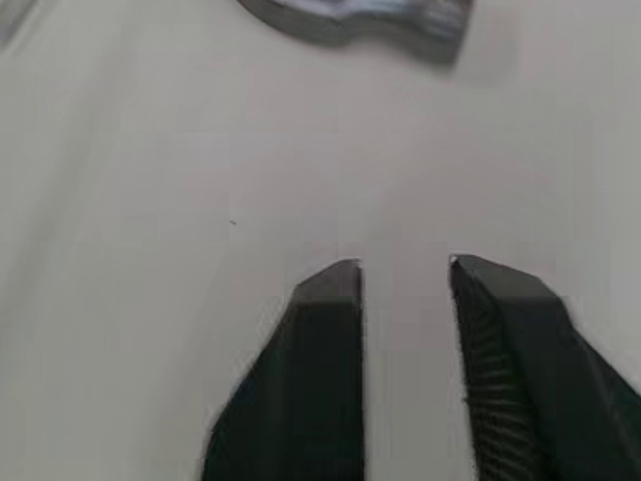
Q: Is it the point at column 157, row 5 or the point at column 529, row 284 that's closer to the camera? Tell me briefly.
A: That's the point at column 529, row 284.
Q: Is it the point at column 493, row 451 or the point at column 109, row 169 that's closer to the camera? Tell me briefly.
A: That's the point at column 493, row 451.
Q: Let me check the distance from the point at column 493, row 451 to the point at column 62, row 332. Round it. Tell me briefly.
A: They're about 4in apart.
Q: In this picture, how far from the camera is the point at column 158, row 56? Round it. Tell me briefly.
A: I'd estimate 6in.
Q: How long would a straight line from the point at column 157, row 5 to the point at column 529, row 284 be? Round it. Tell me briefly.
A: It's about 5in.
